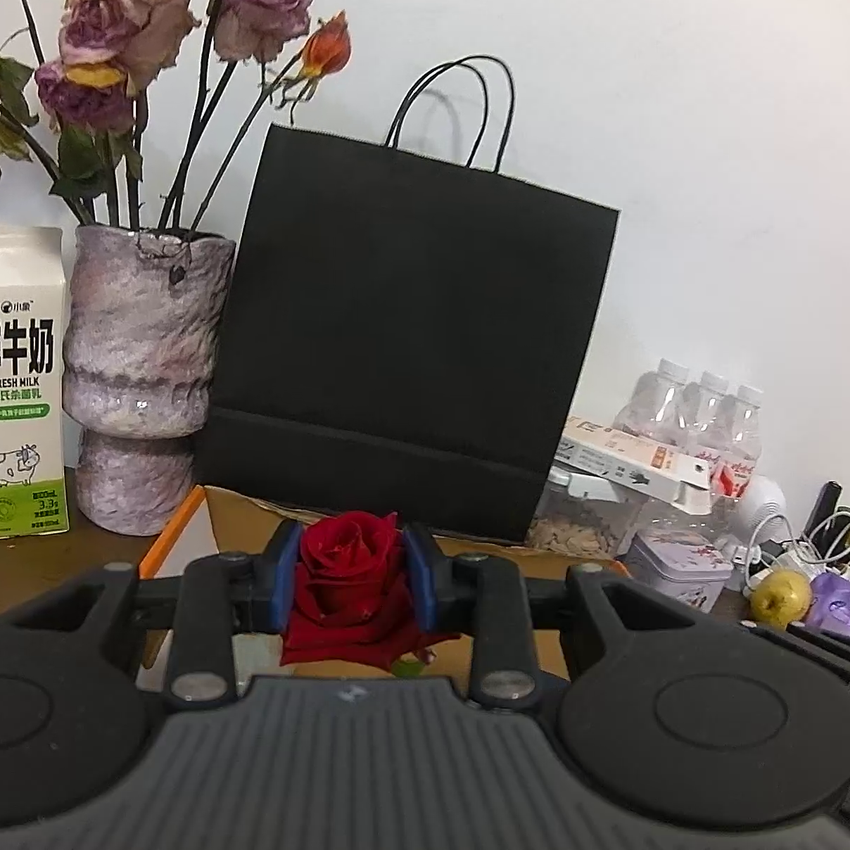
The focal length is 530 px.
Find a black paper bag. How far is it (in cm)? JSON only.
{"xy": [410, 311], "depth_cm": 35.1}
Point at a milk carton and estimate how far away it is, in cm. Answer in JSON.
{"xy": [19, 302], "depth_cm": 30.0}
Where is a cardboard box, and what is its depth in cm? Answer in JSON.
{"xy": [648, 467], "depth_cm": 36.7}
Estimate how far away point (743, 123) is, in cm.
39.7
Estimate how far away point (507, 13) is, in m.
0.378
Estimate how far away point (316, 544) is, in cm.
14.0
